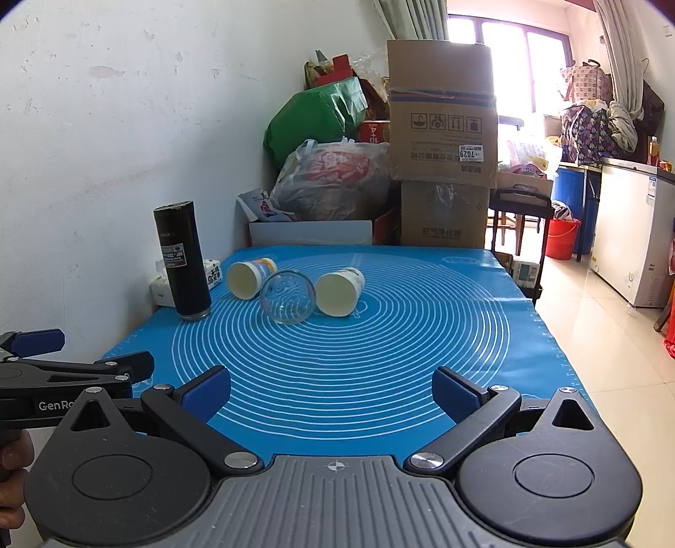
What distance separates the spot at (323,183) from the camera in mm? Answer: 843
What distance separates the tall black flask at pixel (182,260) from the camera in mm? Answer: 443
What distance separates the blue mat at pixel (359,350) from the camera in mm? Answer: 404
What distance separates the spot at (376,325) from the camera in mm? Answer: 458
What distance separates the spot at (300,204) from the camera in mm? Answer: 859
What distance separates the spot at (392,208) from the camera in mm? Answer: 914
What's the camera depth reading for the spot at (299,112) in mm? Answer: 855
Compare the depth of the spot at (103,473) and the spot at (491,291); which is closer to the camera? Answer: spot at (103,473)
